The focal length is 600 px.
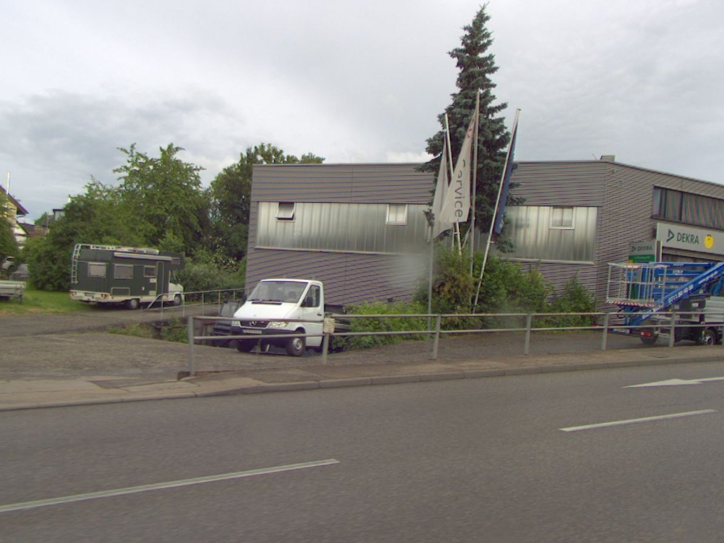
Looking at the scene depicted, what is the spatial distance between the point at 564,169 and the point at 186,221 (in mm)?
37825

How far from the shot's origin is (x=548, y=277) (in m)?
24.9

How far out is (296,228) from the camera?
31610mm

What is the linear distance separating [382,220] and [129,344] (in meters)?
18.2

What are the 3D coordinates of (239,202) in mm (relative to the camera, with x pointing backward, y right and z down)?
(-54313, -11369, -6164)

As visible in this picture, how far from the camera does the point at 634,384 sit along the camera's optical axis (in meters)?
10.1

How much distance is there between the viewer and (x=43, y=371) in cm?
959

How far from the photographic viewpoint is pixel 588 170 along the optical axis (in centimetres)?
2793

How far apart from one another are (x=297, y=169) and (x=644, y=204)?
16438mm

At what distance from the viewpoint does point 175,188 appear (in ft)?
159

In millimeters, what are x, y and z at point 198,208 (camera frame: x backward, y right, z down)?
(-55978, -15755, -5891)

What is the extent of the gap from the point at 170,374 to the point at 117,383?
1.55 metres

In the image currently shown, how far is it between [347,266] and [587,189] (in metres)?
11.3

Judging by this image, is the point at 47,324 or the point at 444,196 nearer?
the point at 47,324

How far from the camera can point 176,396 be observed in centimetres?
743

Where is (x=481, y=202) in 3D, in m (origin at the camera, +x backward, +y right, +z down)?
(-23.20, 4.37, -2.44)

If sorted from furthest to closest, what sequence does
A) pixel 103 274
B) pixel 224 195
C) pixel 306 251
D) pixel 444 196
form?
pixel 224 195 > pixel 306 251 > pixel 103 274 > pixel 444 196

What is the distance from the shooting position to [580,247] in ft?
91.8

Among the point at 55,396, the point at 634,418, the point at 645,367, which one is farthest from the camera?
the point at 645,367

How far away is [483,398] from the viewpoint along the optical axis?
8.26 metres

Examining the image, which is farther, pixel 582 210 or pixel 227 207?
pixel 227 207

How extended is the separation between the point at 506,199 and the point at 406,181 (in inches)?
252

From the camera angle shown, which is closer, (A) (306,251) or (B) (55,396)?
(B) (55,396)
